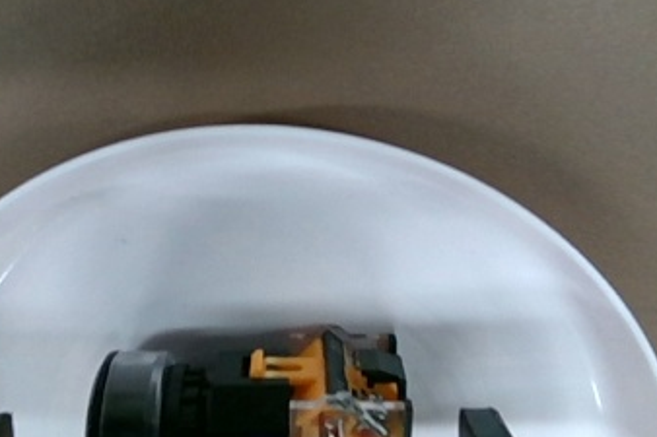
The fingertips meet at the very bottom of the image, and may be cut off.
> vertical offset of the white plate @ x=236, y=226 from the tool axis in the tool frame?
up by 43 millimeters
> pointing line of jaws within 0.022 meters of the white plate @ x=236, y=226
no
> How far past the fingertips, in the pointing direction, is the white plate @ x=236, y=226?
7 millimeters
